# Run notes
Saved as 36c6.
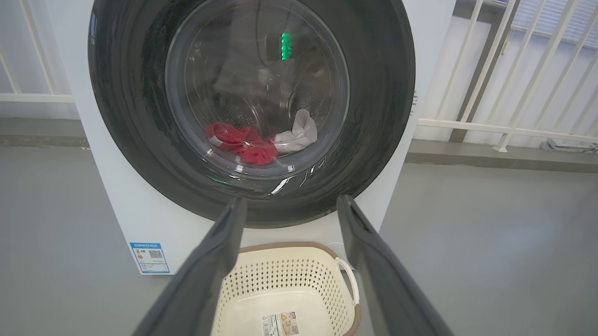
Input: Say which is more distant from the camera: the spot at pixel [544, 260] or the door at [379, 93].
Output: the spot at pixel [544, 260]
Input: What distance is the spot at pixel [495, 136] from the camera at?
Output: about 1240 millimeters
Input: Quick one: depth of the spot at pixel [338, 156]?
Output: about 387 millimeters
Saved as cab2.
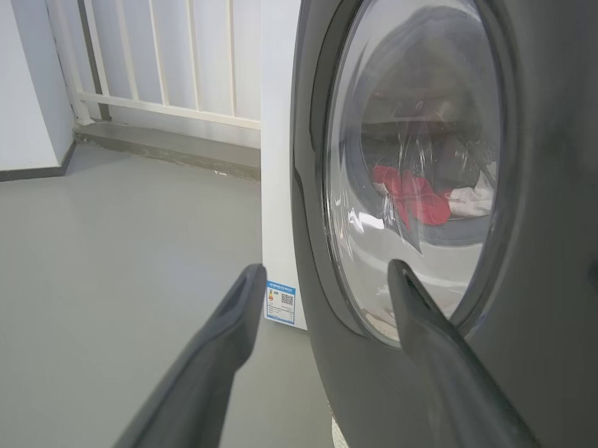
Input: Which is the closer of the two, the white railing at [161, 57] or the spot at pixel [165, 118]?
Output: the white railing at [161, 57]
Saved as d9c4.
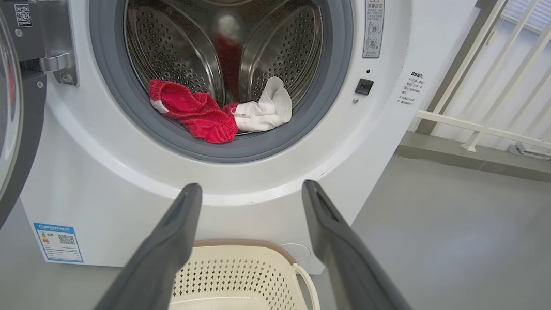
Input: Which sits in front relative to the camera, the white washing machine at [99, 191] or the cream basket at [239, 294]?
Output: the white washing machine
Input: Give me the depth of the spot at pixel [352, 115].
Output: about 375 millimeters
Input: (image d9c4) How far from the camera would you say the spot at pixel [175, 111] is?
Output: about 387 millimeters
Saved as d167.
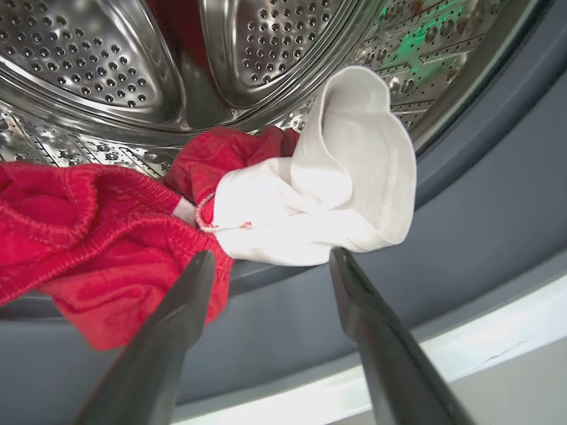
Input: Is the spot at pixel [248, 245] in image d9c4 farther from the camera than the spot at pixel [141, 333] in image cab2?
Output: no
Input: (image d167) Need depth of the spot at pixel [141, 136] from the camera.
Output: about 348 millimeters
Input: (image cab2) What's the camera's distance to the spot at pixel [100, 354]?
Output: about 586 millimeters
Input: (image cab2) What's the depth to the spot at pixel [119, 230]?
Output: about 930 millimeters
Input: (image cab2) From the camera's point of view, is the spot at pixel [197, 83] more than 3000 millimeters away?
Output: no
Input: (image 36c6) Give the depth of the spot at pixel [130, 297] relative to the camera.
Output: about 479 millimeters
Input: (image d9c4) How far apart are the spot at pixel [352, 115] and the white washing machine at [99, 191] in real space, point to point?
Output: about 386 millimeters
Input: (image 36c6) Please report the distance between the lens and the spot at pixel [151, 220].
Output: about 436 millimeters
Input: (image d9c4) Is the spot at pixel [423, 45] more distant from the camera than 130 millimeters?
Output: yes
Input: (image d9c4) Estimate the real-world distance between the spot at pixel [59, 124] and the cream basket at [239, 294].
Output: about 423 millimeters
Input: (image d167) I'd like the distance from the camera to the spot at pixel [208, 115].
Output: about 358 millimeters
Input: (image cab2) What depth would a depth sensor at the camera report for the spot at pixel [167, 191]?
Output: about 1162 millimeters
